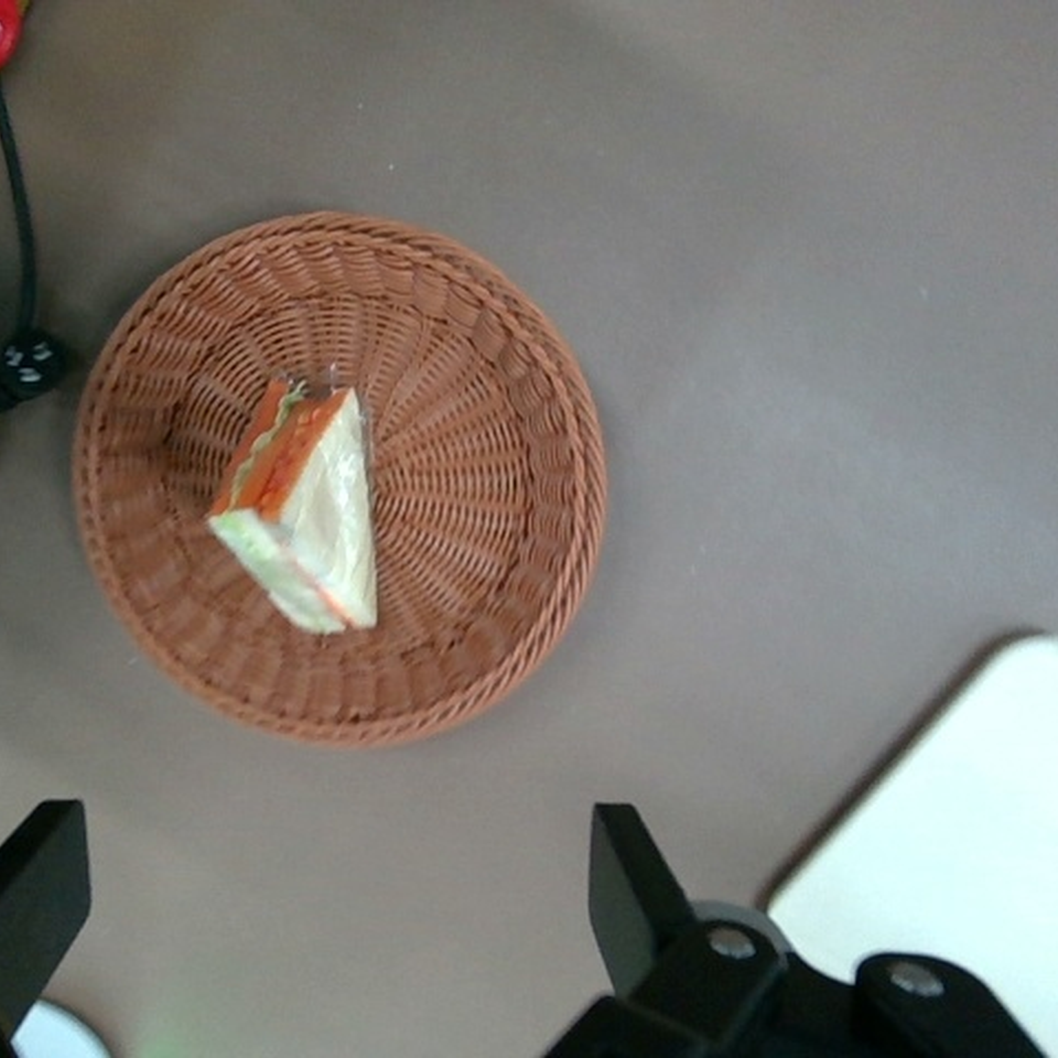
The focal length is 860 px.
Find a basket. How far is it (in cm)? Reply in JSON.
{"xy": [470, 439], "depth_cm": 48.9}
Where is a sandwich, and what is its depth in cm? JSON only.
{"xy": [296, 510], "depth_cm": 39.5}
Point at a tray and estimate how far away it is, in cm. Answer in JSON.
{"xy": [1001, 860], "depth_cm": 53.7}
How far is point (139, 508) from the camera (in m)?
0.502
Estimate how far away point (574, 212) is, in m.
0.471
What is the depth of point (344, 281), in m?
0.469
